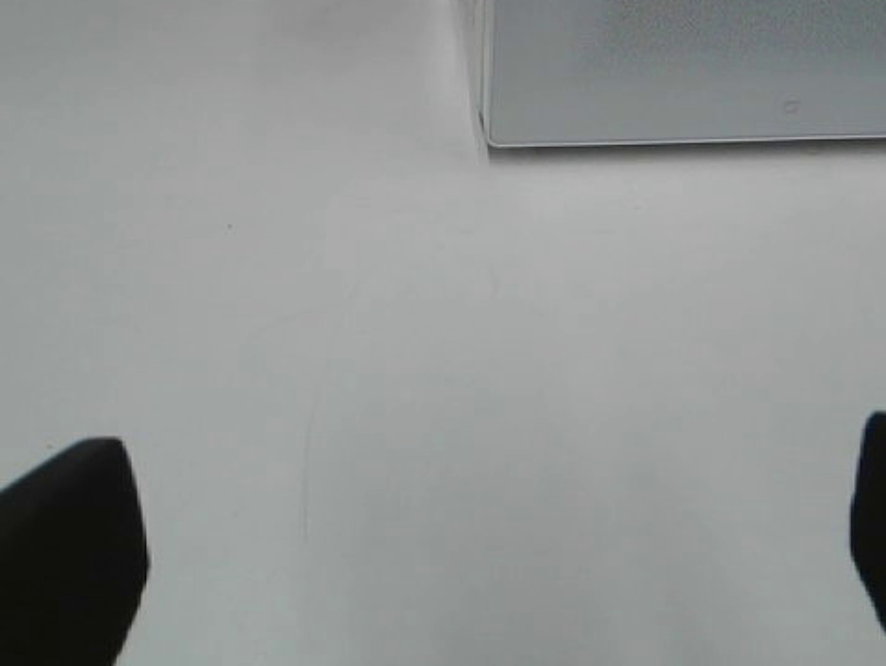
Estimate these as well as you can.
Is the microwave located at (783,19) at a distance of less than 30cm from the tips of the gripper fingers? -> No
